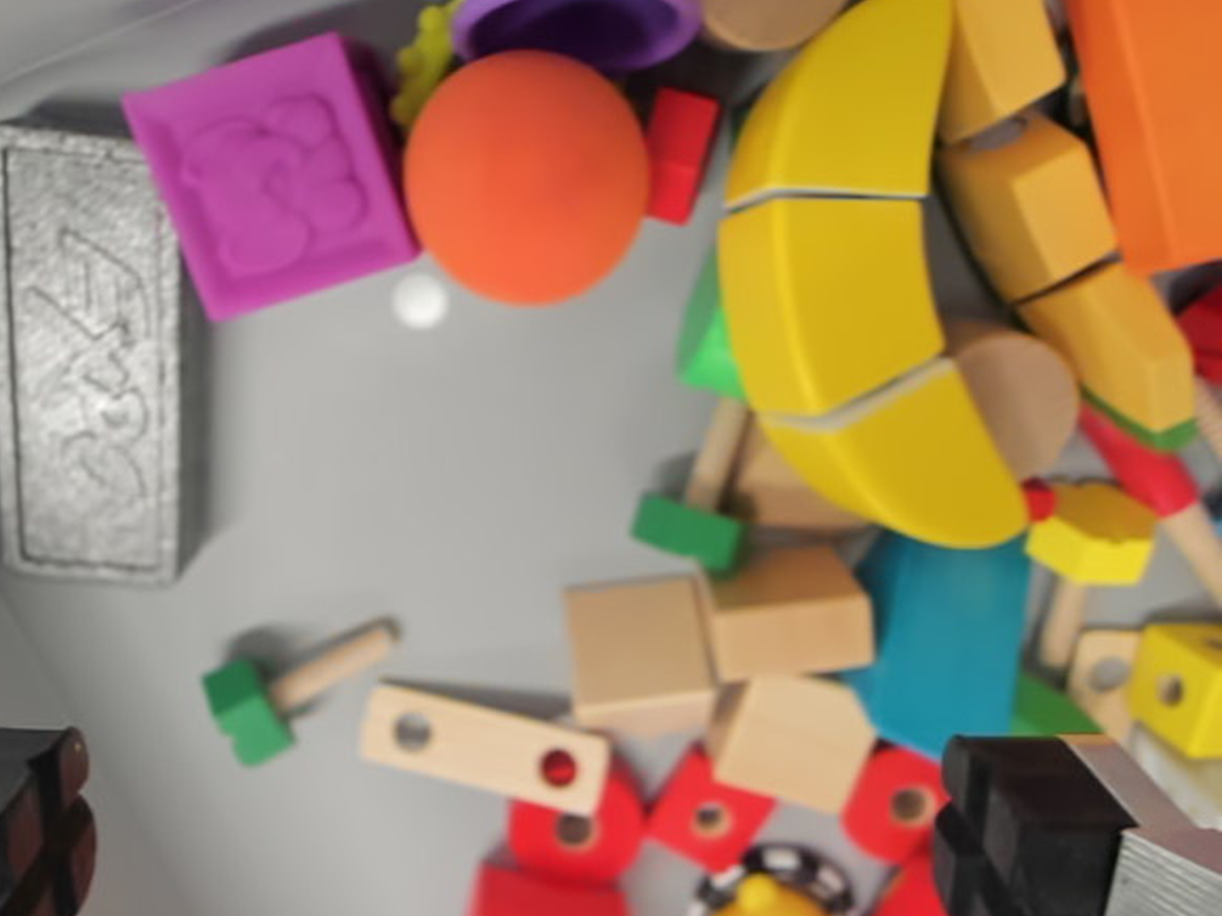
Input: Which lies at the greater depth: the green-headed wooden peg or the magenta cube?
Output: The green-headed wooden peg.
Input: How wide must the gripper open to fit around the magenta cube? No need to be exact.
Output: Approx. 56 millimetres.
Input: What distance separates the grey bin from the camera? No need to be exact.
Output: Approx. 332 millimetres.
Input: What depth would a depth sensor at the camera report for the grey embossed block? No need to be exact.
Output: Approx. 285 millimetres.
